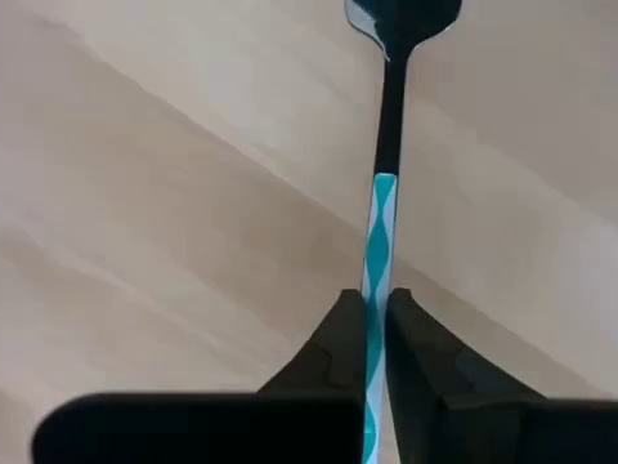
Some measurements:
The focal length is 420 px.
(1) Estimate, in the real 3D scene, the distance from the spot at (403, 366) to the spot at (54, 59). Give it in mm. No need to be exact. Just the number.
Solution: 156
(2) Estimate how far the spot at (151, 334) lies from the spot at (283, 214) in the physical scene. Give it in mm. No need to be exact. Just the number.
Solution: 74
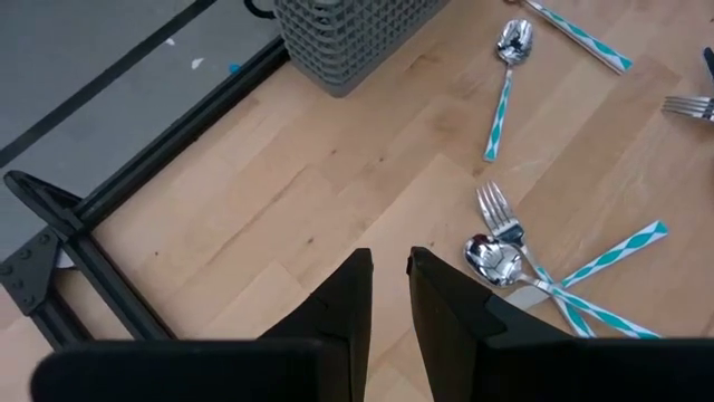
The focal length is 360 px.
(3) Estimate, in the real 3D scene, the distance from the spot at (282, 179) to the spot at (127, 51). Give it in mm. No need to be exact. Just the number.
Solution: 1534
(4) Estimate how far the spot at (592, 327) lies from the spot at (540, 229) in the physical scene. Give it in mm. No need to be exact. Just the number.
Solution: 96
